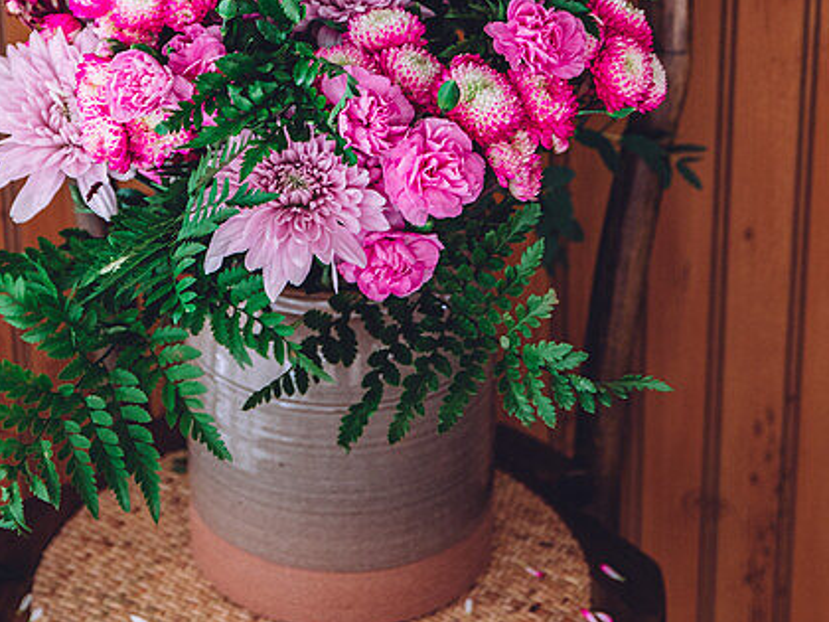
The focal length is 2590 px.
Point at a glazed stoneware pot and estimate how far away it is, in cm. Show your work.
Location: (334, 498)
Edge pixels: (192, 455), (486, 547)
Apparent size = √((486 - 192)² + (547 - 455)²) = 308 px
Real size ≈ 17.9 cm
Distance = focal length · real size / apparent size = 2590 · 17.9 / 308 = 150.5 cm
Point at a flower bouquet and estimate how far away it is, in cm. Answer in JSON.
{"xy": [304, 166], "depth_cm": 130.9}
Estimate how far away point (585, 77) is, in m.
1.374
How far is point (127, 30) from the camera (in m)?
1.334
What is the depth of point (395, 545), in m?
1.500
